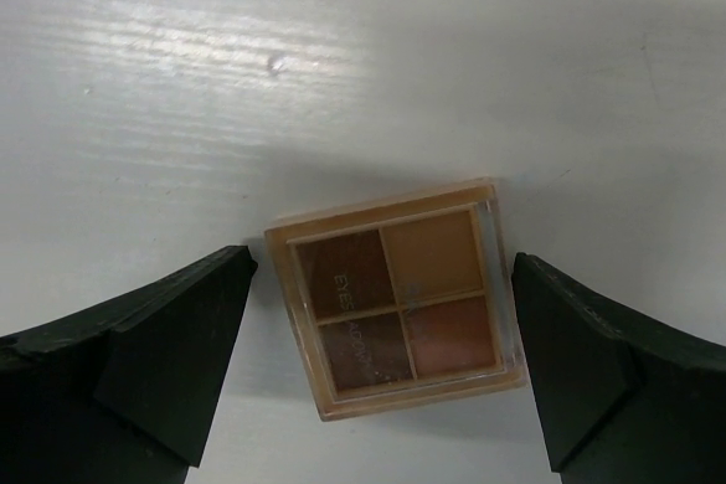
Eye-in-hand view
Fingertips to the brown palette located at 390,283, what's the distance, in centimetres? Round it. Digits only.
1
